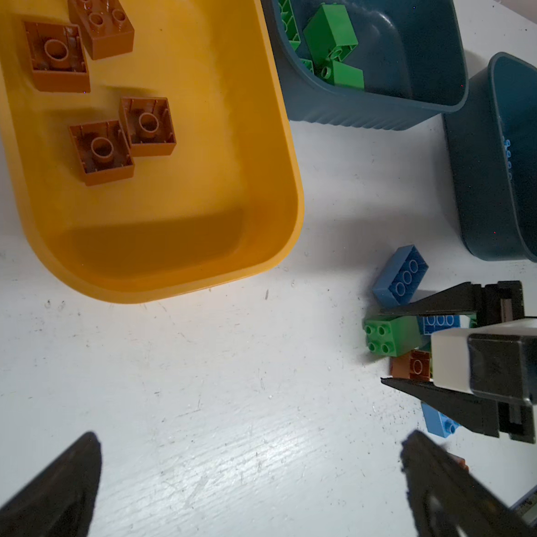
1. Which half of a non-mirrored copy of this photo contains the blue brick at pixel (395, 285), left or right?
right
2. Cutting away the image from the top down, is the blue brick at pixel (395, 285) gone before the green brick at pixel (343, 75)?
no
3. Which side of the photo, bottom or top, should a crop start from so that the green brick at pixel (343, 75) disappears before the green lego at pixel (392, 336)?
top
